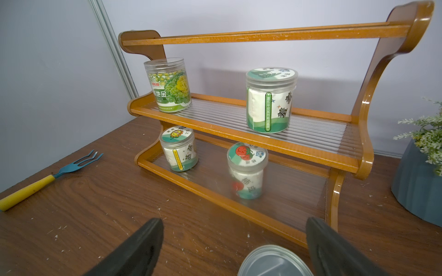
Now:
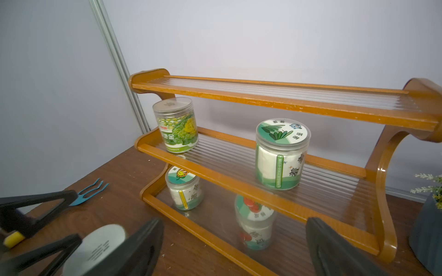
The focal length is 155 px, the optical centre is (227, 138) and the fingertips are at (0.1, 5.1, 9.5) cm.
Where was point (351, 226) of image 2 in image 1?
[335, 153]
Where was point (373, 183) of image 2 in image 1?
[357, 120]
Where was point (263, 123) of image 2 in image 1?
[253, 70]
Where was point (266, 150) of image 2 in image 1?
[256, 90]
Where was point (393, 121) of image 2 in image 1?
[371, 33]
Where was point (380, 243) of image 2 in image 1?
[359, 162]
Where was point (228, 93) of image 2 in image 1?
[218, 35]
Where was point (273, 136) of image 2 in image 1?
[261, 76]
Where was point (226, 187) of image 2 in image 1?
[218, 134]
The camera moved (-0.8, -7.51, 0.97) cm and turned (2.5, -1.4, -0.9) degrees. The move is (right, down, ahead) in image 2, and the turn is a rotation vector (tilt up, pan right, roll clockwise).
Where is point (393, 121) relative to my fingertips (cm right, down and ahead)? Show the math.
In image 1: (371, 33)
Lens distortion: small
Corrected for the turn = (371, 33) rotated by (-2.5, 1.4, 0.9) degrees = (376, 43)
Parallax in y = 43 - 121 = -78 px
Pixels from centre = 43 - 138 = -95 px
Depth = (focal length · move down - pixels from centre · move ahead) / parallax = (155 · (-7.51) - (-95) · 0.97) / (-78) = (-1164.05 - (-92.15)) / (-78) = -1071.9 / (-78) = 13.7 cm
Right of the camera = (x - centre x) · depth / focal length = (393 - 227) · 13.7 / 155 = 14.7 cm
Down from the camera = (y - centre y) · depth / focal length = (121 - 138) · 13.7 / 155 = -1.5 cm
From the fingertips = (right, down, depth) - fingertips = (14.7, -1.5, 13.7) - (0.1, 5.1, 9.5) = (14.6, -6.6, 4.2) cm
Between the fingers? no
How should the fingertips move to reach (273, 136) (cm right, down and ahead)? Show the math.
In image 1: (261, 76)
Lens distortion: small, but non-square pixels can throw off triangulation
Estimated depth ≈ 23.2 cm
Right of the camera = (x - centre x) · depth / focal length = (273 - 227) · 23.2 / 155 = 6.9 cm
Down from the camera = (y - centre y) · depth / focal length = (136 - 138) · 23.2 / 155 = -0.3 cm
From the fingertips = (right, down, depth) - fingertips = (6.9, -0.3, 23.2) - (0.1, 5.1, 9.5) = (6.8, -5.4, 13.7) cm
Between the fingers? no
